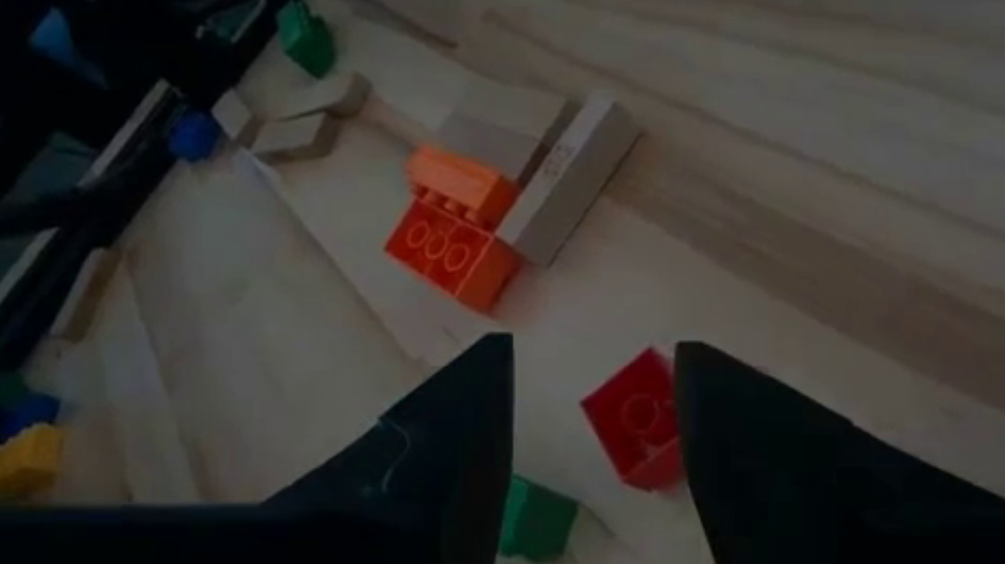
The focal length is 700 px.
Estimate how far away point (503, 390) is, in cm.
8.9
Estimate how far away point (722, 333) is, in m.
0.24
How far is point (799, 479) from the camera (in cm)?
6.6
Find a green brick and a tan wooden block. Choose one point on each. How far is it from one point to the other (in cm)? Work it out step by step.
Green brick: pixel (541, 511), depth ≈ 22.7 cm
Tan wooden block: pixel (588, 152), depth ≈ 29.2 cm
Gap across the image ≈ 12.8 cm
Depth gap = 29.2 - 22.7 = 6.5 cm
Total distance = √(gap across the image² + depth gap²) = √(12.8² + 6.5²) = 14.4 cm
